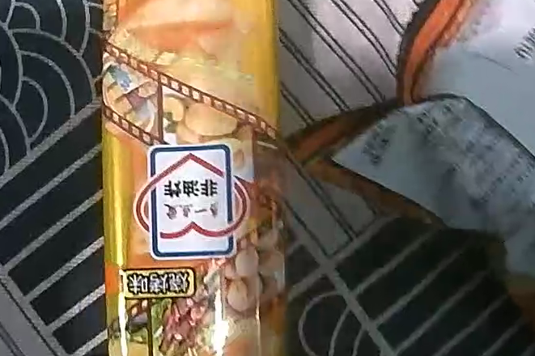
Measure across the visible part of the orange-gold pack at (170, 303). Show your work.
Physical size ≈ 3.8 cm
Edges: (108, 305), (284, 301)
Size in pixels = √((284 − 108)² + (305 − 301)²) = 176 px
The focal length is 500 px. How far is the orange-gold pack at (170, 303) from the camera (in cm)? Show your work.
Distance from the camera = focal length × physical size / size in pixels = 500 × 3.8 / 176 = 10.8 cm
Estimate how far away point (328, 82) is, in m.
0.130
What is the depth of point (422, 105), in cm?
8.8
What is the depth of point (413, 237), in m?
0.131
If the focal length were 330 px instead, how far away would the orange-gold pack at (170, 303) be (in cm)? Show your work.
Distance from the camera = focal length × physical size / size in pixels = 330 × 3.8 / 176 = 7.1 cm
